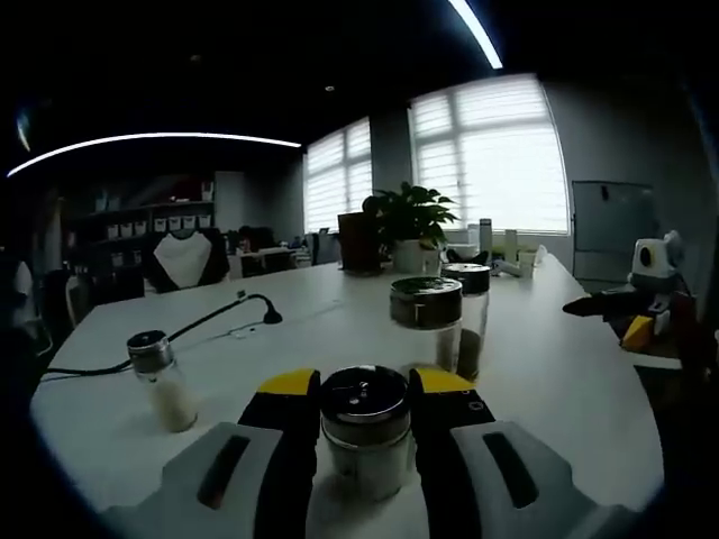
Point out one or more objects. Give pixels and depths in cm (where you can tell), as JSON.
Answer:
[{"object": "small white-filled shaker", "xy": [160, 380]}, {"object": "dark-rimmed lid", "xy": [426, 319], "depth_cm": 14.9}]

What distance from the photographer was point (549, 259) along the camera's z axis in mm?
1118

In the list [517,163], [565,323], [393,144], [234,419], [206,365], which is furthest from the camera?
[393,144]

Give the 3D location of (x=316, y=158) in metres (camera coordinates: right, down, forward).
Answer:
(-0.876, -1.852, 3.722)

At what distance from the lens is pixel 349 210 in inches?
133.27

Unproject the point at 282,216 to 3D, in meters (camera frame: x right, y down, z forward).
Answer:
(-1.710, -1.028, 4.519)

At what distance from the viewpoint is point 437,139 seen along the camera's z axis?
231.9cm

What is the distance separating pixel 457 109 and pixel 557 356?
8.892 ft

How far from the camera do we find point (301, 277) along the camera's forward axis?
92.8 centimetres

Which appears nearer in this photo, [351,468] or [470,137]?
[351,468]

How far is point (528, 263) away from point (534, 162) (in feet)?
5.596

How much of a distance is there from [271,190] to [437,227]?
4699 mm

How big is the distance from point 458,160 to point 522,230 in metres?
0.988

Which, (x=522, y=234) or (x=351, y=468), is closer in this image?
(x=351, y=468)

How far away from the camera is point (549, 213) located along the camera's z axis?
169.4 centimetres

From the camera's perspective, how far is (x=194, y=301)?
563mm

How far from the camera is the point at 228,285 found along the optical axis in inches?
31.51

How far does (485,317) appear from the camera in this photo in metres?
0.226
